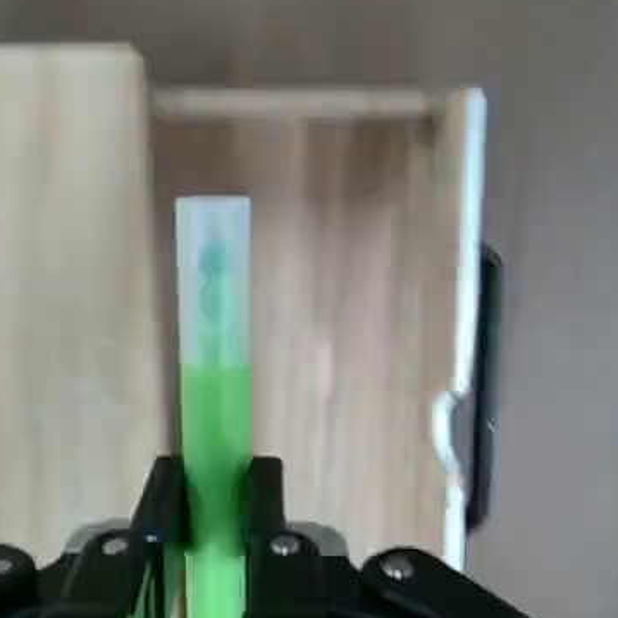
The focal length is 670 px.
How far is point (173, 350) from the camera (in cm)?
26.7
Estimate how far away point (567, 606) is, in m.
0.545
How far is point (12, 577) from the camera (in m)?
0.102
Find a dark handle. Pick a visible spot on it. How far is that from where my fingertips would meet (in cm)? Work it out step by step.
Where the fingertips would meet: at (220, 493), depth: about 15.6 cm
Dark handle: at (491, 271), depth: about 48.6 cm
Ahead = object depth - fingertip depth = 48.6 - 15.6 = 33.0 cm
Right of the fingertips: about 18.0 cm
Down from the fingertips: about -5.4 cm
Total distance = sqrt(ahead^2 + right^2 + down^2) = sqrt(33.0^2 + 18.0^2 + (-5.4)^2) = 38.0 cm
